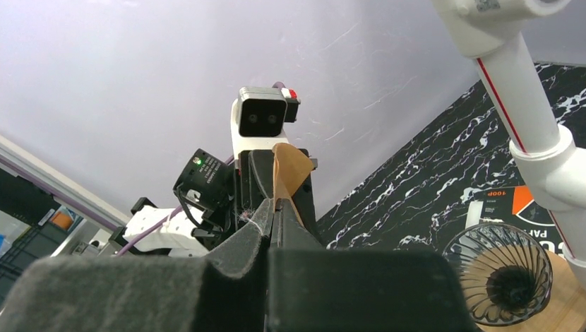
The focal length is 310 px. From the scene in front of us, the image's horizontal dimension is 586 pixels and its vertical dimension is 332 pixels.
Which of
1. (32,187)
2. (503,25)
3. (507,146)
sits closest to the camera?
(503,25)

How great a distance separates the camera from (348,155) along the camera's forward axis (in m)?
0.846

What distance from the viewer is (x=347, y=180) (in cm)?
87.1

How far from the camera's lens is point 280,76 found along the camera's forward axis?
726 millimetres

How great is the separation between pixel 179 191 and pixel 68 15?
20.47 inches

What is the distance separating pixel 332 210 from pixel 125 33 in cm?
64.1

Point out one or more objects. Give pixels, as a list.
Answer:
- ribbed glass dripper (499,274)

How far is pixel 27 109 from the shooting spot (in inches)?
25.20

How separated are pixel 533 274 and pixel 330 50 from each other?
1.918 ft

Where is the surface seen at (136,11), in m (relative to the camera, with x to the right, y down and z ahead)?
(-0.316, -0.312, 0.615)

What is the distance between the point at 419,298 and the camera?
0.099 ft

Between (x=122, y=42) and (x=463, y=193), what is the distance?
75.8cm

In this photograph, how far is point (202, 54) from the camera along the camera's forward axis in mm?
672

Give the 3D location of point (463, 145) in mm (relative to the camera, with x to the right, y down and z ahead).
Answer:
(383, -47, 686)

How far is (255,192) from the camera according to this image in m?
0.257

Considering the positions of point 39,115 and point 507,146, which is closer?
point 507,146

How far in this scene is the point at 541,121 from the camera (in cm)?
18.6

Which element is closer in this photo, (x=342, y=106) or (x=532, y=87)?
(x=532, y=87)
